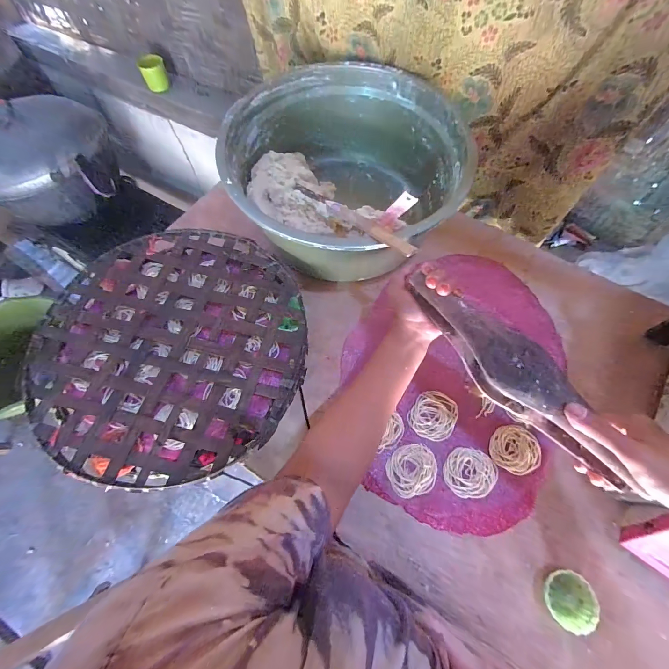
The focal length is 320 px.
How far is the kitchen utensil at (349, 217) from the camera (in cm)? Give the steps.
Endpoints: (296, 188), (415, 251)
True size ≈ 20.0 cm
Size in the image = √((415 − 296)² + (251 − 188)²) = 135 px
Distance = focal length × true size / size in the image = 320 × 20.0 / 135 = 47.4 cm
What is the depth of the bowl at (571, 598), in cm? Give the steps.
Endpoints: (571, 570), (571, 633)
True size ≈ 8.0 cm
Size in the image = 633 − 570 = 63 px
Distance = focal length × true size / size in the image = 320 × 8.0 / 63 = 40.6 cm
